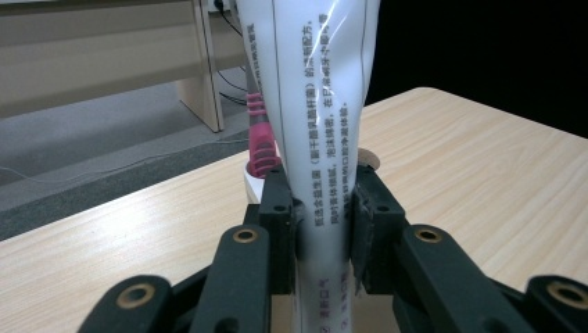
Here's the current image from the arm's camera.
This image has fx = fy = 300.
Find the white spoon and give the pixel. I don't see any white spoon in this image.
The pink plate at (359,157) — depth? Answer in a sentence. I can't tell, because I don't see any pink plate.
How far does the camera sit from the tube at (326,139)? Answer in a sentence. The depth is 80 millimetres.
